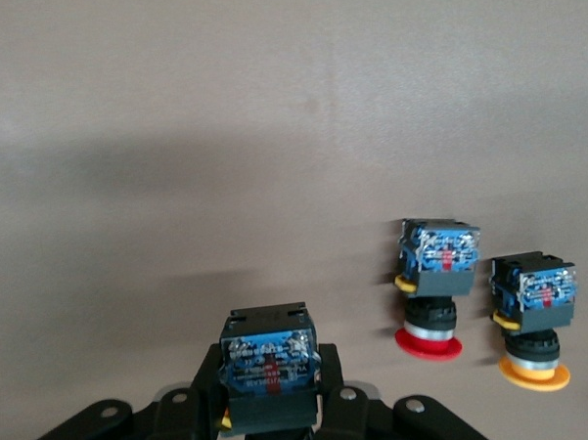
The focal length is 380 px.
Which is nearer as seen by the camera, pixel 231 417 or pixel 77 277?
pixel 231 417

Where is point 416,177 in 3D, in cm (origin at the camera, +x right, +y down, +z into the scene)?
(7.0, -2.4, 21.5)

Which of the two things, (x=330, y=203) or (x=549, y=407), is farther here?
(x=549, y=407)

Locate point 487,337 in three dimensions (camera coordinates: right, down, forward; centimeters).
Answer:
(12.8, 7.8, 24.5)

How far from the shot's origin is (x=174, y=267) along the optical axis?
216mm

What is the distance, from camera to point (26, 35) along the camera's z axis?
7.20 inches

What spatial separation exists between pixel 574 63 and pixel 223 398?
247 millimetres

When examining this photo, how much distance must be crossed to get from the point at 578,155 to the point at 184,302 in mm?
248

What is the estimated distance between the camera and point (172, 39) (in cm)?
18.8

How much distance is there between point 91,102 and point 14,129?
4.2 cm

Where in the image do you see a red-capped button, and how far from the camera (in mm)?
(429,283), 202 mm

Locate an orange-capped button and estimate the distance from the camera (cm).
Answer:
(535, 317), 21.2 cm

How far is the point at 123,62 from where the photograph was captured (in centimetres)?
18.9

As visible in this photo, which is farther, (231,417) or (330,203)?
(330,203)

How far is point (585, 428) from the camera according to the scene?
0.884ft

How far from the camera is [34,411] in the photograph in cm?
22.9

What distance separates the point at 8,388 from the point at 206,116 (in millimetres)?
201

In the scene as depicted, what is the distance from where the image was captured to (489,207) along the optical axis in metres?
0.223

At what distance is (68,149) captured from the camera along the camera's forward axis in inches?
7.74
